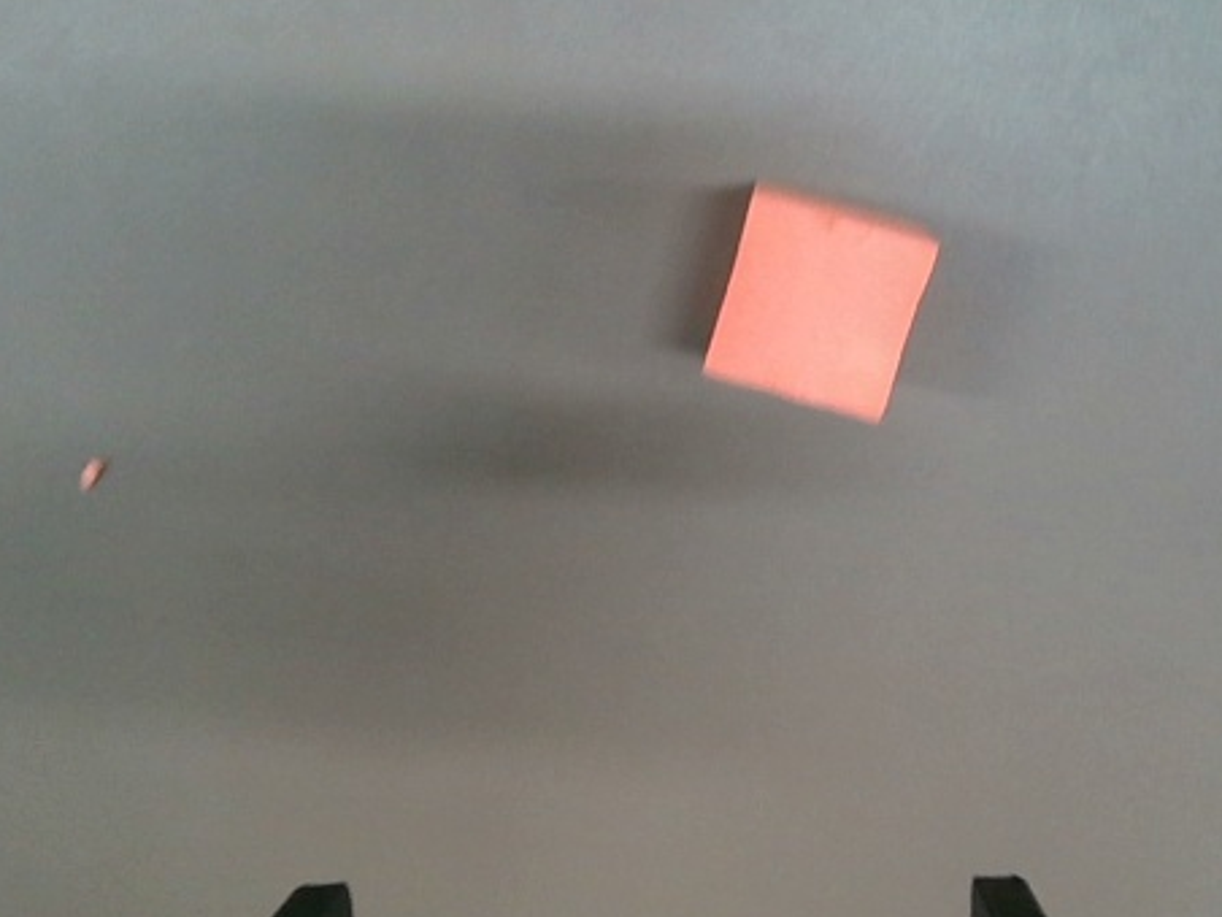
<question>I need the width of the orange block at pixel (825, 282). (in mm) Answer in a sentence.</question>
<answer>The width of the orange block at pixel (825, 282) is 60 millimetres.</answer>
